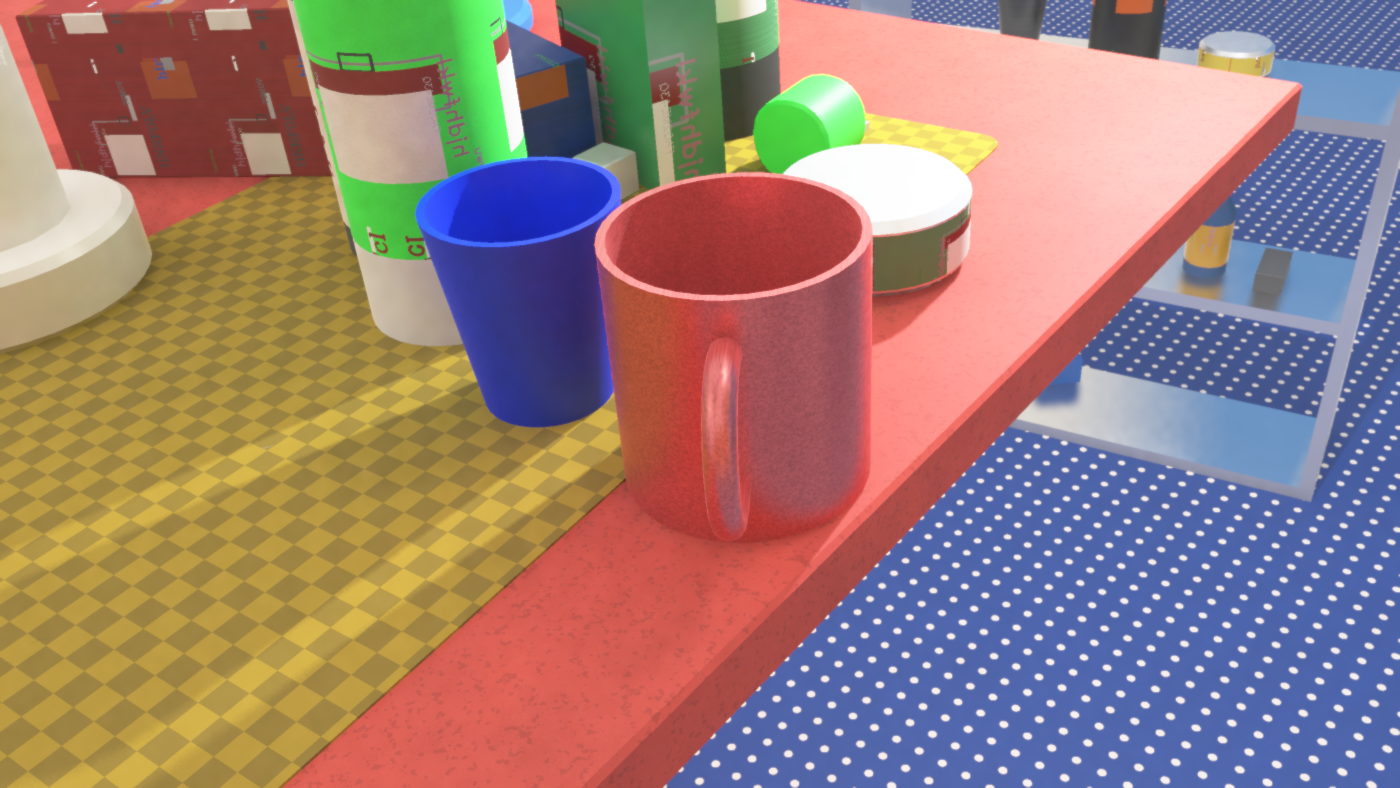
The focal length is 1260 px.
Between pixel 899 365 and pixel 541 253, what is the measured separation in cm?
15.0

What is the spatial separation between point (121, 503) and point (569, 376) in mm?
164

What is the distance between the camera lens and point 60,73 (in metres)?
0.658

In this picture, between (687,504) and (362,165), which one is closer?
(687,504)

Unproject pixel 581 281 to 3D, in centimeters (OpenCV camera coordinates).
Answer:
(-4.0, -3.8, 43.1)

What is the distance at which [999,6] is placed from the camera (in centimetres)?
161.2

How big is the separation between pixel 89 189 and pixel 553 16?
1.244 feet

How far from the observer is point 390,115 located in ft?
1.517

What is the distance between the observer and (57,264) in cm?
53.4

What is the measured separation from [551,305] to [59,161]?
1.442 ft

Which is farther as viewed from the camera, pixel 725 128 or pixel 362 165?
pixel 725 128

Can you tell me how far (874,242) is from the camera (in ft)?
1.666

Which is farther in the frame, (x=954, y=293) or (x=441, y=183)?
(x=954, y=293)

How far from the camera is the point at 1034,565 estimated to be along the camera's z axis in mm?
1591

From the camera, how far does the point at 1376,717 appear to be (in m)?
1.358

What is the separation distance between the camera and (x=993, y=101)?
0.695 meters

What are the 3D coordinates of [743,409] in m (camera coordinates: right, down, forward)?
(0.013, 0.005, 0.375)
